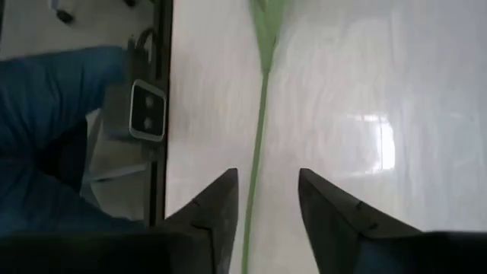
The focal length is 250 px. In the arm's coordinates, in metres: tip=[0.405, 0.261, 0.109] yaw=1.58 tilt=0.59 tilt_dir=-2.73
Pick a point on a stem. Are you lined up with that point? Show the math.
Stem: at (259, 130)
Where the gripper would land: (290, 181)
Offset right in the image ≈ -0.024 m
Offset up in the image ≈ 0.042 m
Image right, in the arm's axes = (cos(yaw), sin(yaw)) = (cos(1.58), sin(1.58)) = (-0.009, 1.000)
Image up, in the arm's axes = (-sin(yaw), cos(yaw)) = (-1.000, -0.009)
Move = offset right × image right + offset up × image up = -0.024 × (-0.009, 1.000) + 0.042 × (-1.000, -0.009) = (-0.042, -0.024) m
New position = tip + move = (0.405, 0.261) + (-0.042, -0.024) = (0.363, 0.237) m
Length of the move = √((-0.042)² + (-0.024)²) = 0.048 m
Lined up (within 0.02 m)? 0.048 ≥ 0.02, so no
